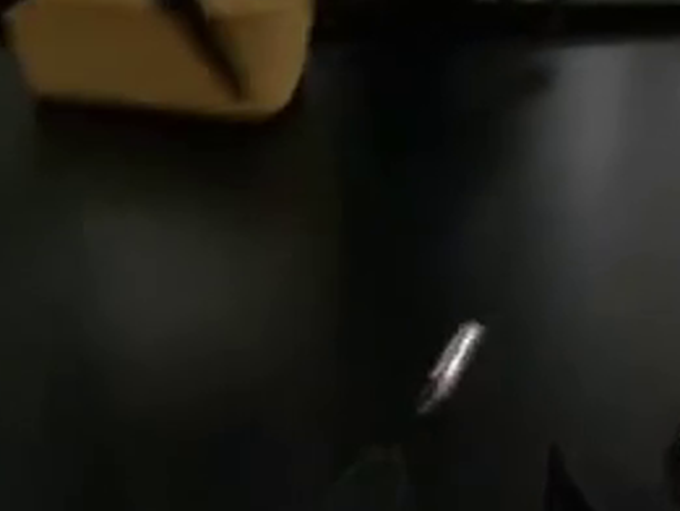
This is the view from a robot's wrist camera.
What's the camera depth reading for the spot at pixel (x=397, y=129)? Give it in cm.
44.8
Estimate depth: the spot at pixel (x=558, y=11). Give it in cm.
59.5
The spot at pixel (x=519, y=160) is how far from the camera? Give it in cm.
42.5
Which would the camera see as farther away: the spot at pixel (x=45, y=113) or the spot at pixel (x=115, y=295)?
spot at pixel (x=45, y=113)
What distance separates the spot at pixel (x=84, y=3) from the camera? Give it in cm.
40.9
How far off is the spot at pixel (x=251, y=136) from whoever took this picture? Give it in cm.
43.3
